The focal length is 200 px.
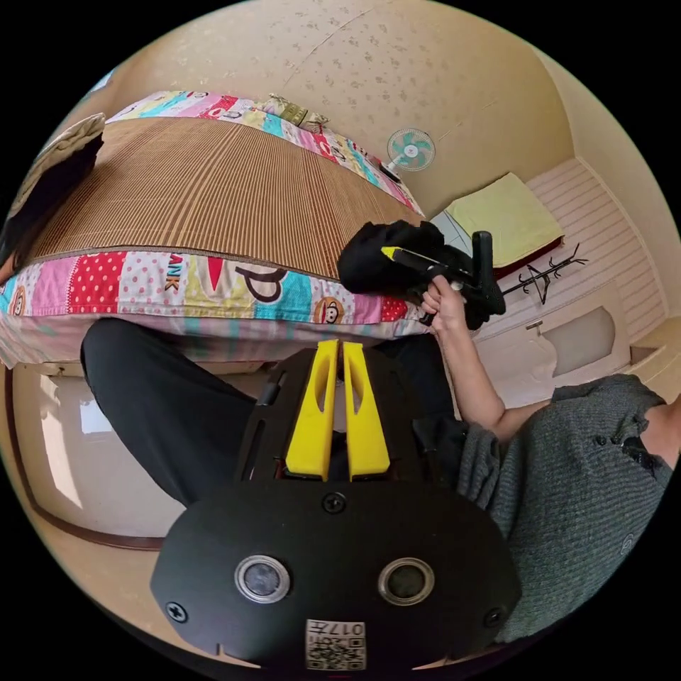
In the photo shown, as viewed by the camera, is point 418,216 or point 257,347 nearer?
point 257,347

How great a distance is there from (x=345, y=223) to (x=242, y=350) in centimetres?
50.6

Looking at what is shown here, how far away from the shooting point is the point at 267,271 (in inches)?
13.49

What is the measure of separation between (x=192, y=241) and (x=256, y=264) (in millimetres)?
129

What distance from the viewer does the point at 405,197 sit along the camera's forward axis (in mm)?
1221

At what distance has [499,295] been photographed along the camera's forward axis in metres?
0.726

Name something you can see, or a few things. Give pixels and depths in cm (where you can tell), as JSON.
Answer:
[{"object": "small fan", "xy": [410, 149]}, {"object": "bamboo mat", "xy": [191, 191]}, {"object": "patchwork sheet", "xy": [177, 273], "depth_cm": 24.0}, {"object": "black pants", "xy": [369, 266]}]

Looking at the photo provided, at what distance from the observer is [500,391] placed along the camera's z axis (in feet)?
6.278

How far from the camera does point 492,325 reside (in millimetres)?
1988

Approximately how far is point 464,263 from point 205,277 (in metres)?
0.922

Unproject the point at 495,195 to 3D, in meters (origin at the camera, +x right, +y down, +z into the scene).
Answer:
(1.805, -1.814, 1.522)

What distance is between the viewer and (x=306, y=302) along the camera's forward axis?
0.392 m

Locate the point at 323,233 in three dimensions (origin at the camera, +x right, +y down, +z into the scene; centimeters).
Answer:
(-5.4, -31.6, 49.6)

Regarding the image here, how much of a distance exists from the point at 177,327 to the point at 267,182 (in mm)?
477

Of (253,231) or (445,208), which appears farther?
(445,208)

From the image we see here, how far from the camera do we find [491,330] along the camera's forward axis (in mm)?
2005

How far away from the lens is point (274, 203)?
419 millimetres
